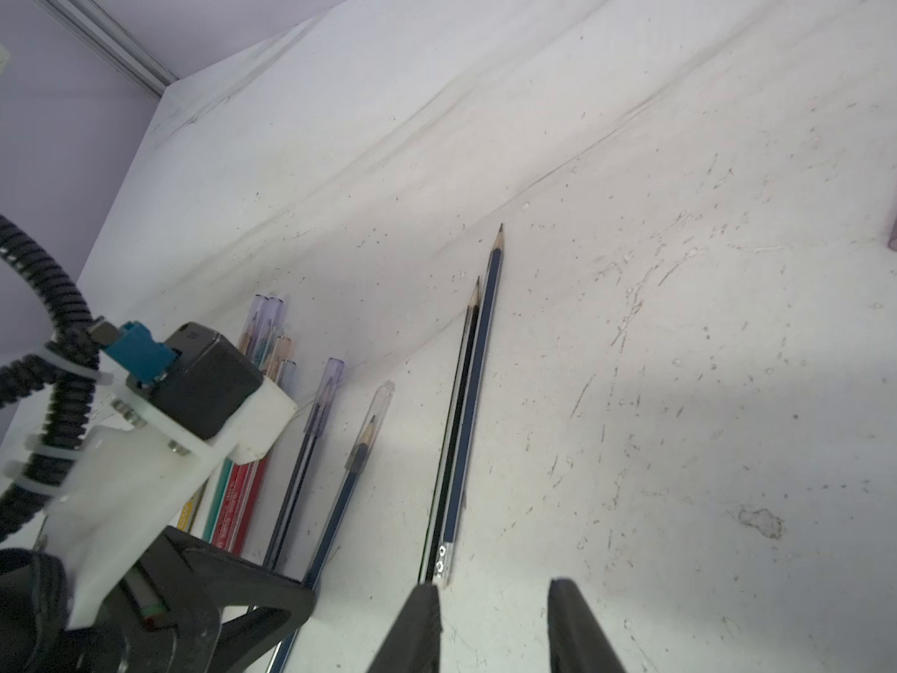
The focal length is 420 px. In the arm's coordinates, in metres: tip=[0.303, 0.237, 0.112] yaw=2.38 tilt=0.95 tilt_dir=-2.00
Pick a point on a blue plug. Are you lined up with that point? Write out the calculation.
Blue plug: at (137, 353)
Where the gripper would land if lowered straight down: (587, 586)
Offset right in the picture ≈ -0.118 m
Offset up in the picture ≈ 0.069 m
Picture right, in the arm's axes = (cos(yaw), sin(yaw)) = (cos(2.38), sin(2.38)) = (-0.724, 0.690)
Picture up, in the arm's axes = (-sin(yaw), cos(yaw)) = (-0.690, -0.724)
Move = offset right × picture right + offset up × picture up = -0.118 × (-0.724, 0.690) + 0.069 × (-0.690, -0.724) = (0.038, -0.131) m
New position = tip + move = (0.303, 0.237) + (0.038, -0.131) = (0.341, 0.106) m
Distance to move = √(0.038² + (-0.131)²) = 0.136 m
Lined up (within 0.02 m)? 0.136 ≥ 0.02, so no
